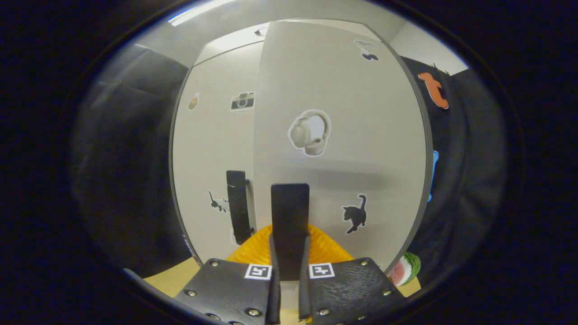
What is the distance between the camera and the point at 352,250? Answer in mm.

I'd estimate 156 mm.

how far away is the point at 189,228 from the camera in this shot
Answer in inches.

It's roughly 10.4 in from the lens.

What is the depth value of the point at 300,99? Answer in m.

0.152 m.

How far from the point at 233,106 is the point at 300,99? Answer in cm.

Roughly 13.4 cm.

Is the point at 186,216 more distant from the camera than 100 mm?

yep

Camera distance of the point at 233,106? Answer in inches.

It's about 8.6 in away.

